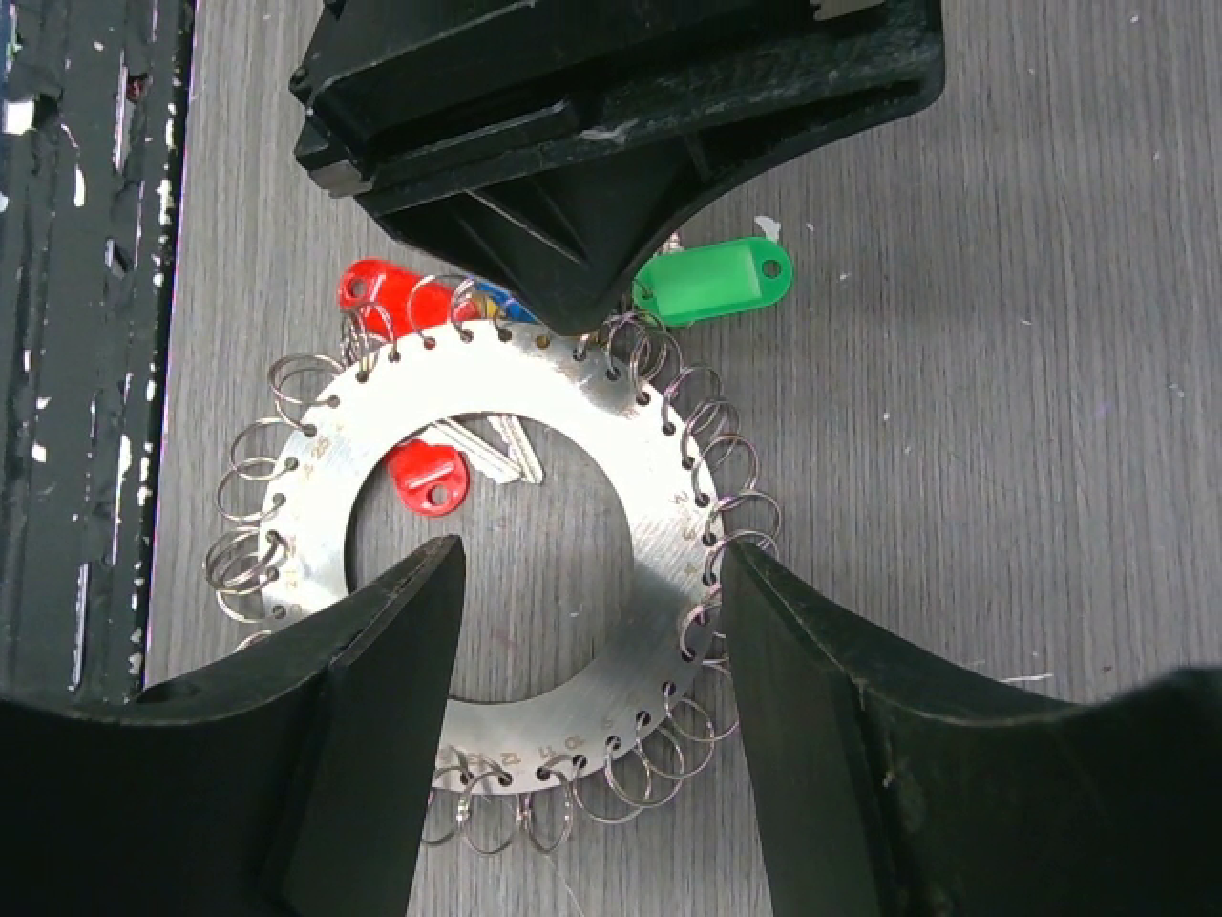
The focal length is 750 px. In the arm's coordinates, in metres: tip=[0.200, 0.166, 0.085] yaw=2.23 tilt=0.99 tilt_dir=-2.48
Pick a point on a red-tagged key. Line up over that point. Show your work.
Red-tagged key: at (430, 476)
Going straight down, the gripper lands at: (596, 555)
Gap right in the image ≈ -0.050 m
Gap up in the image ≈ 0.024 m
Image right, in the arm's axes = (cos(yaw), sin(yaw)) = (cos(2.23), sin(2.23)) = (-0.612, 0.790)
Image up, in the arm's axes = (-sin(yaw), cos(yaw)) = (-0.790, -0.612)
Move = gap right * image right + gap up * image up = -0.050 * (-0.612, 0.790) + 0.024 * (-0.790, -0.612) = (0.012, -0.054) m
New position = tip + move = (0.200, 0.166) + (0.012, -0.054) = (0.212, 0.112) m
Length of the move = sqrt(0.012^2 + (-0.054)^2) = 0.055 m
Already lined up (within 0.02 m)? 0.055 >= 0.02, so no
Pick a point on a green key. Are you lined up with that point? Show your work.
Green key: at (728, 277)
Going straight down, the gripper lands at: (596, 555)
Gap right in the image ≈ 0.040 m
Gap up in the image ≈ 0.083 m
Image right, in the arm's axes = (cos(yaw), sin(yaw)) = (cos(2.23), sin(2.23)) = (-0.612, 0.790)
Image up, in the arm's axes = (-sin(yaw), cos(yaw)) = (-0.790, -0.612)
Move = gap right * image right + gap up * image up = 0.040 * (-0.612, 0.790) + 0.083 * (-0.790, -0.612) = (-0.090, -0.019) m
New position = tip + move = (0.200, 0.166) + (-0.090, -0.019) = (0.110, 0.147) m
Length of the move = sqrt((-0.090)^2 + (-0.019)^2) = 0.092 m
Lined up (within 0.02 m)? 0.092 >= 0.02, so no
